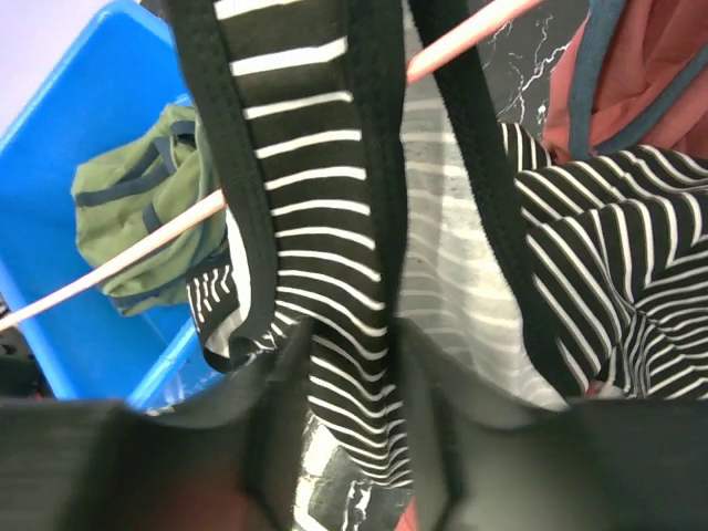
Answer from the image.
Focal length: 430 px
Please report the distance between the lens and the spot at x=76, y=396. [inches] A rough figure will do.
The spot at x=76, y=396 appears at a camera distance of 14 inches.

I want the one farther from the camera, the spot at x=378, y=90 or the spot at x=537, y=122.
Seen from the camera, of the spot at x=378, y=90 and the spot at x=537, y=122 the further one is the spot at x=537, y=122.

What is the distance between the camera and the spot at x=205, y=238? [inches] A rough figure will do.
Looking through the camera, the spot at x=205, y=238 is about 16 inches away.

